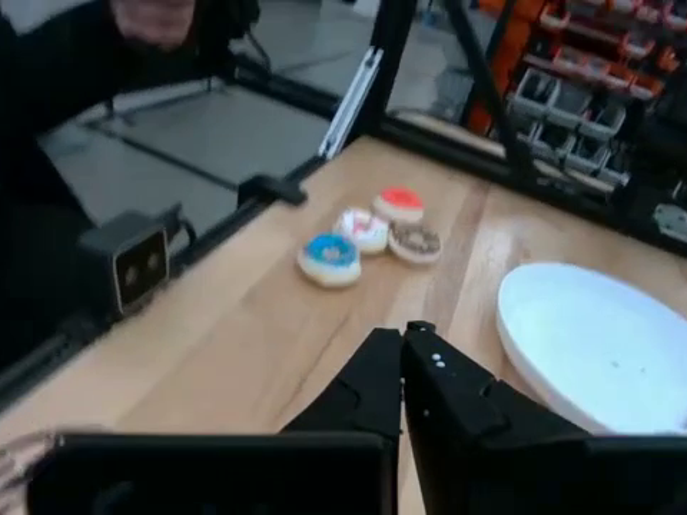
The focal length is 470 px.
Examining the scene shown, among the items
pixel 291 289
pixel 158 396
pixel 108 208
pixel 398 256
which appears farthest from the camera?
pixel 108 208

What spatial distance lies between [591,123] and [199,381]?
2.070 meters

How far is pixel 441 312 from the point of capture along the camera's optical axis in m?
0.346

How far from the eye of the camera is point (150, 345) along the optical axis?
0.858 feet

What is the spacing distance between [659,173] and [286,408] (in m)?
0.510

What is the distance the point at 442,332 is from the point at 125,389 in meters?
0.204

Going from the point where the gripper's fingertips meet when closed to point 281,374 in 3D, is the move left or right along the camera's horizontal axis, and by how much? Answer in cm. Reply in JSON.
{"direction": "left", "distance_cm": 4.9}

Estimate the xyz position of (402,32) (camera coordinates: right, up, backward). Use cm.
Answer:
(7.0, 26.4, -54.0)

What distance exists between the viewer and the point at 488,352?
0.323 metres

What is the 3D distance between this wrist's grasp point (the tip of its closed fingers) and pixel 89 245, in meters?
0.202

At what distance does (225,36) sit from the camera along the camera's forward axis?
63.1 centimetres

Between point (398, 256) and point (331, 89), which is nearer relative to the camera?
point (398, 256)

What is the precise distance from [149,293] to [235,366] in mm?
72

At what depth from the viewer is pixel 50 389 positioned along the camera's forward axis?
227 millimetres

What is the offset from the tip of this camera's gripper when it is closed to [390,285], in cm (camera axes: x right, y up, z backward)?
(2.3, -0.3, -25.1)

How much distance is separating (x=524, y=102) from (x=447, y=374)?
219.0cm

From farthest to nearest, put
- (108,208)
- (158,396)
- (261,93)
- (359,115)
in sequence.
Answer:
(108,208) > (261,93) > (359,115) > (158,396)

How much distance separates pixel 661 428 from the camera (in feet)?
0.940

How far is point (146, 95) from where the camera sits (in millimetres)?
2515

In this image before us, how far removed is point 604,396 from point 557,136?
1.959 m

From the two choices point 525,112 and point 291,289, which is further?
point 525,112

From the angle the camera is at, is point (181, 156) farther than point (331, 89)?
Yes

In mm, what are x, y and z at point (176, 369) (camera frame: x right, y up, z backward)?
(-90, -61, -252)

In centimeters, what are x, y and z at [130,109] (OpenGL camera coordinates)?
(-105.2, 73.3, -231.3)

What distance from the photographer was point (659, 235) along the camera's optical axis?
1.760ft

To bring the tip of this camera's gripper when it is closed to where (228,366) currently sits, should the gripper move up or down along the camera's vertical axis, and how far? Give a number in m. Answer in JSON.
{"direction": "down", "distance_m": 0.043}

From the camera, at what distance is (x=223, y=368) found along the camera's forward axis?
0.260m
